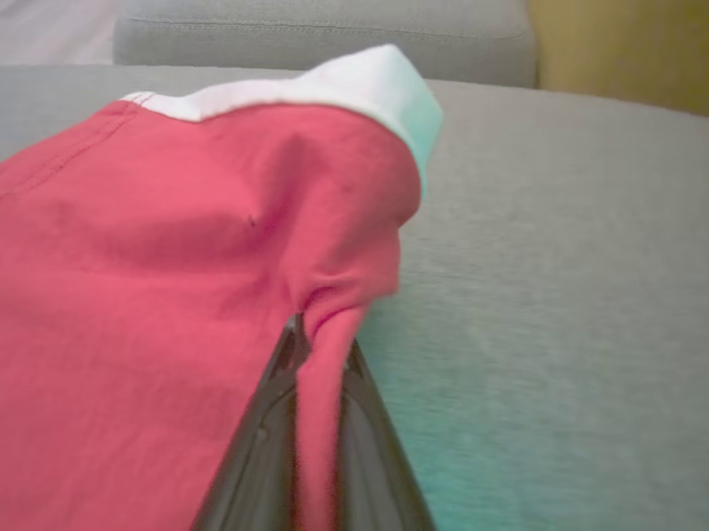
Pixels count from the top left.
<question>Where along the depth axis is the surface at (600, 173), counting from the camera?</question>
<answer>225 mm.</answer>
<question>Which sits in front relative to the camera, the surface at (501, 241) or the surface at (458, 72)?</question>
<answer>The surface at (501, 241).</answer>
<question>please estimate depth for the surface at (678, 498)</question>
<answer>121 mm.</answer>
